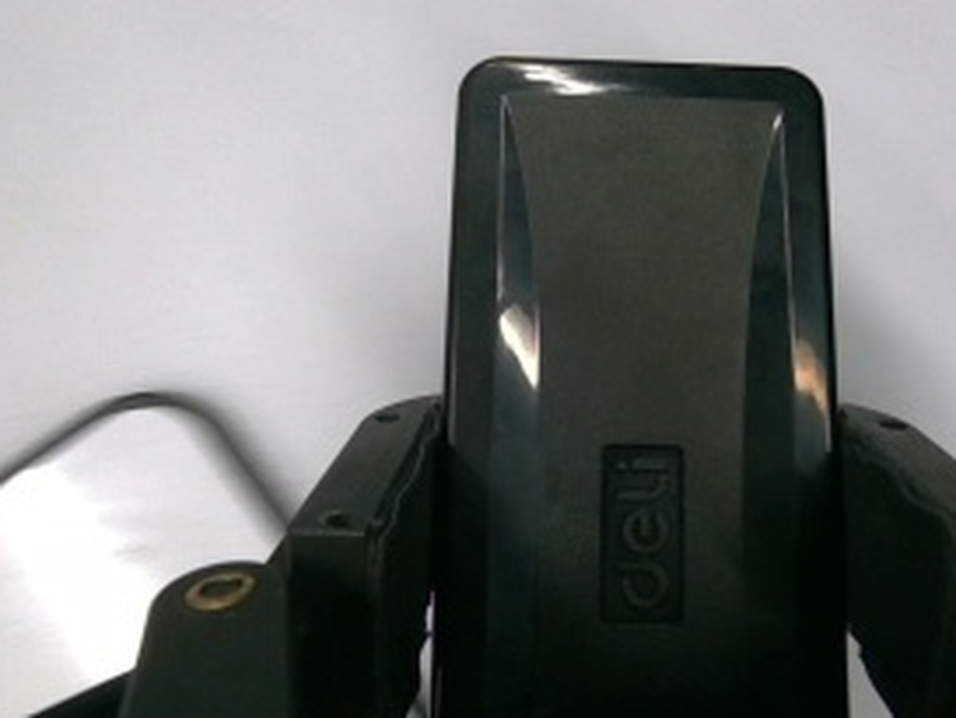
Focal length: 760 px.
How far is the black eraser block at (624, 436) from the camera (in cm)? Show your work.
Real size ≈ 3.9 cm
Edge pixels: (449, 436), (831, 436)
Apparent size = 831 − 449 = 382 px
Distance = focal length × real size ÷ apparent size = 760 × 3.9 ÷ 382 = 7.8 cm
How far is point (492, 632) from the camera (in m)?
0.075
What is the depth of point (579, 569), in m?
0.076
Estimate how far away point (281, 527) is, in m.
0.158
